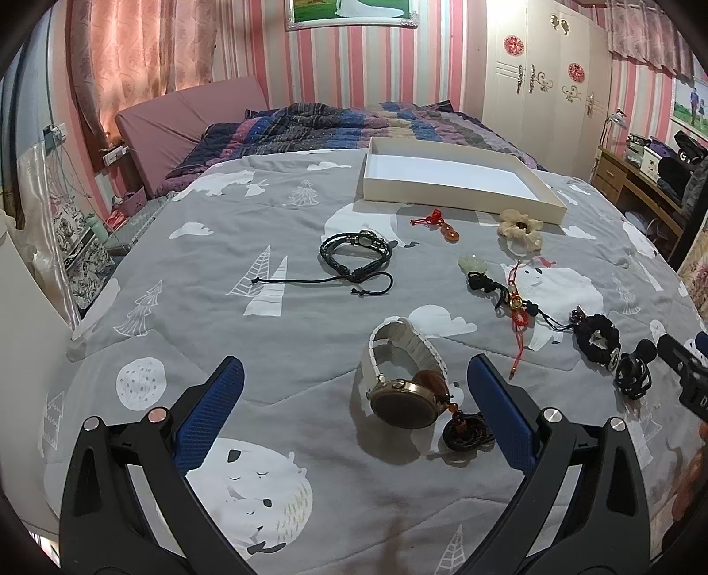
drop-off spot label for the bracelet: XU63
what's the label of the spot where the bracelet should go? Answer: XU63
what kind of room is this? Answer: a bedroom
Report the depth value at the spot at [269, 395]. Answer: Approximately 17.7cm
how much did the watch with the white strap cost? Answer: can't tell from the photo
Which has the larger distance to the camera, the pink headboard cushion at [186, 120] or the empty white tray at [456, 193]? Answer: The pink headboard cushion
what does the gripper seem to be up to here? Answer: sorting or picking up small accessories
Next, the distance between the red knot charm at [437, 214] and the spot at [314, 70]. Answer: Approximately 291.2cm
